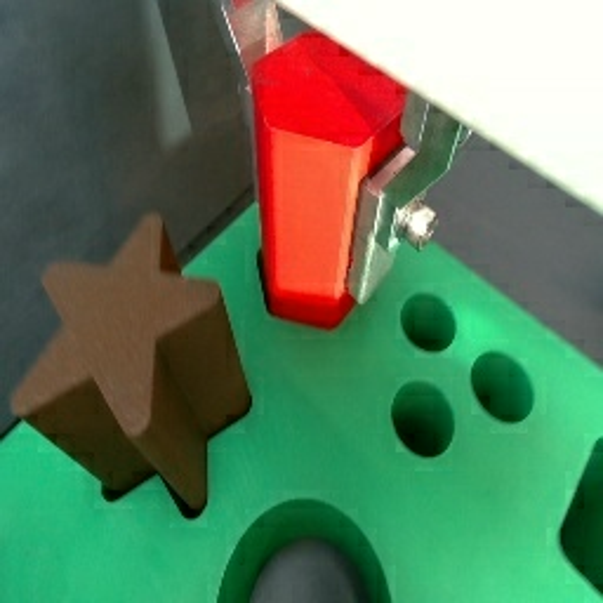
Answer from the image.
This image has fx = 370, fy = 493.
Prompt: Ranking the brown star at (133,356) and the green board at (469,295) by distance from the camera, which comes out farther?
Response: the green board

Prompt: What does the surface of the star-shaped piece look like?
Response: It is a plain brown with a mostly matte finish and no printed markings.

Prompt: How far apart are the brown star at (133,356) and the green board at (469,295) in real space, point to point, in centimeters?
Response: 13.2 centimeters

Prompt: How far away from the viewer does pixel (74,557) sit, in centimeters?
Response: 12.2 centimeters

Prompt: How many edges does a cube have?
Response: Twelve edges

Prompt: Where along the depth axis is pixel (472,290), counting from the camera, in centimeters?
Response: 15.7 centimeters

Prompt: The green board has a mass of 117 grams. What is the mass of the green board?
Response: The green board has a mass of 117 grams.

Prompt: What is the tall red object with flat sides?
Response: It is a red prism-shaped block with several flat sides.

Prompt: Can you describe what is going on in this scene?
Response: A gripper with metallic fingers is at a red block that stands in an opening in a green board. A brown star-shaped block sits in the board nearby, and other openings, including three small round holes, are visible.

